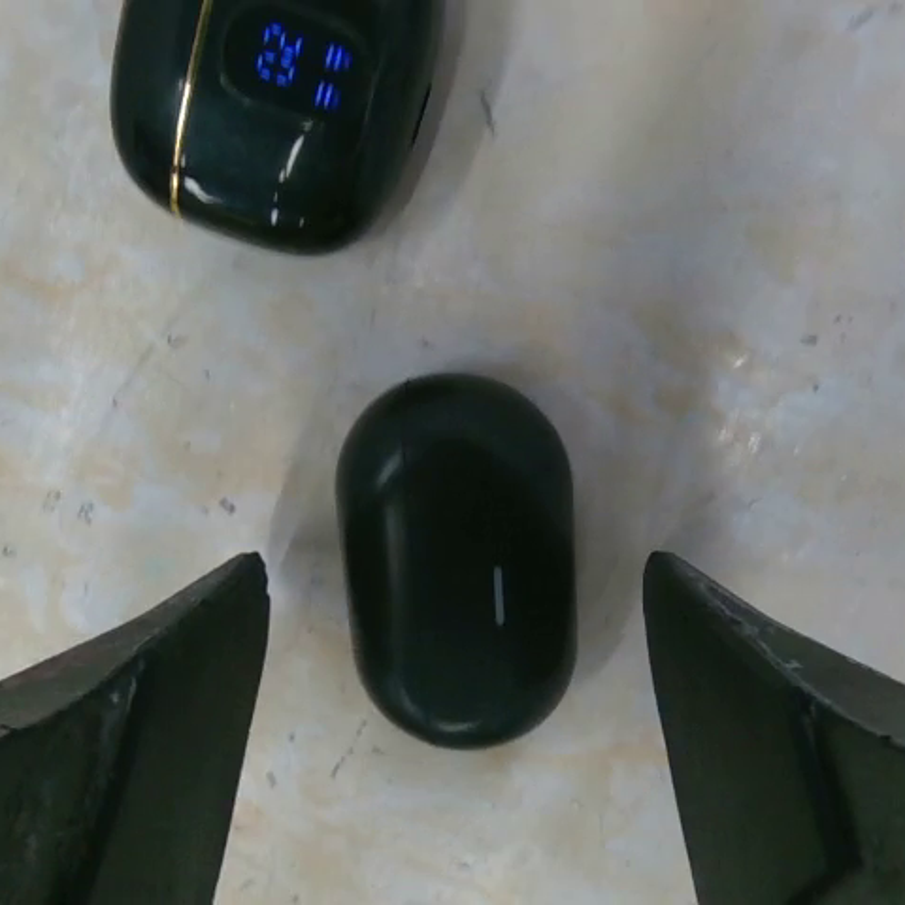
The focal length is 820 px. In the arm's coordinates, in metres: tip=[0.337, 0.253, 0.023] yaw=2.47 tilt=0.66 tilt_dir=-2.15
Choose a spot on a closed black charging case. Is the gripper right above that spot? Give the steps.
Closed black charging case: at (457, 472)
Where the gripper would land: (455, 570)
Error right in the picture ≈ 0.001 m
Error up in the picture ≈ 0.023 m
Picture right, in the arm's axes = (cos(yaw), sin(yaw)) = (cos(2.47), sin(2.47)) = (-0.783, 0.622)
Picture up, in the arm's axes = (-sin(yaw), cos(yaw)) = (-0.622, -0.783)
Move = error right × picture right + error up × picture up = 0.001 × (-0.783, 0.622) + 0.023 × (-0.622, -0.783) = (-0.015, -0.017) m
New position = tip + move = (0.337, 0.253) + (-0.015, -0.017) = (0.322, 0.236) m
Distance to move = √((-0.015)² + (-0.017)²) = 0.023 m
Lined up (within 0.02 m)? 0.023 ≥ 0.02, so no
